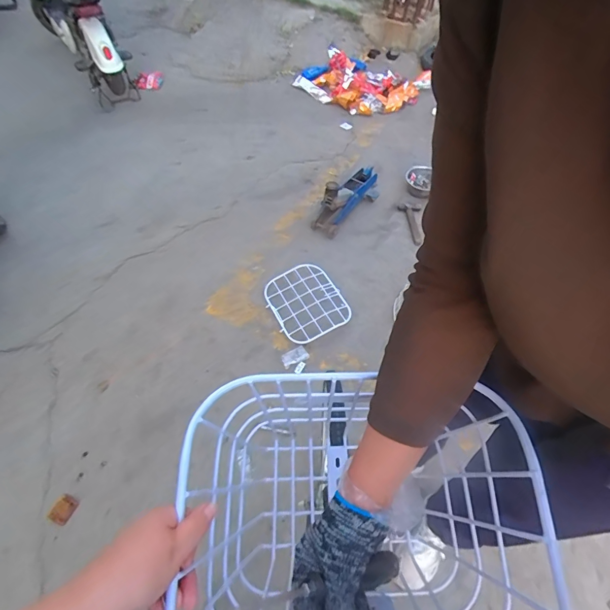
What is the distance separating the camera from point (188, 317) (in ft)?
5.091

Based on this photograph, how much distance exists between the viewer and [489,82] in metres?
0.193

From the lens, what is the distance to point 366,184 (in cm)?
177.3

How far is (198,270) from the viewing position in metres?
1.656

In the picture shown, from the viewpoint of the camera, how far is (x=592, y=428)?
0.331m

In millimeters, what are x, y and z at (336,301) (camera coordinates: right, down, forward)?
(122, -15, 1494)

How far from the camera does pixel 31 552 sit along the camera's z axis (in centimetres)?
102.4

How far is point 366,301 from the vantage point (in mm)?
1516

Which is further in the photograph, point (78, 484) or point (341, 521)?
point (78, 484)

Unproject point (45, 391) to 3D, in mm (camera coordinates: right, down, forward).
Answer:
(-856, 284, 1260)

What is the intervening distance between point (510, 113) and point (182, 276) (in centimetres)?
155.5

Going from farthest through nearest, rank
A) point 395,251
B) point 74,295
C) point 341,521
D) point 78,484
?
1. point 395,251
2. point 74,295
3. point 78,484
4. point 341,521

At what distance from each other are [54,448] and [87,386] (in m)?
0.216

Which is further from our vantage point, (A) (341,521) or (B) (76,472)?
(B) (76,472)

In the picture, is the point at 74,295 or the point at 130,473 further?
the point at 74,295

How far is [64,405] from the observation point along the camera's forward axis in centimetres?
125.0

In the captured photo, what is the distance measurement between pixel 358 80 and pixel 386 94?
22.4cm

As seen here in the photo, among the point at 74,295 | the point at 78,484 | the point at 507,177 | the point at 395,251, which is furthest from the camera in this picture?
the point at 395,251

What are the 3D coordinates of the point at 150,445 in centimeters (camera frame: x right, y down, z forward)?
(-48.2, 44.1, 119.3)

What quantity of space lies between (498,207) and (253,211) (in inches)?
67.91

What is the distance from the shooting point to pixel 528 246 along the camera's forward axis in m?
0.197

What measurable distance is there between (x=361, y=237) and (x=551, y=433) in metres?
1.407

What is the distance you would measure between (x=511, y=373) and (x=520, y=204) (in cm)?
23.1
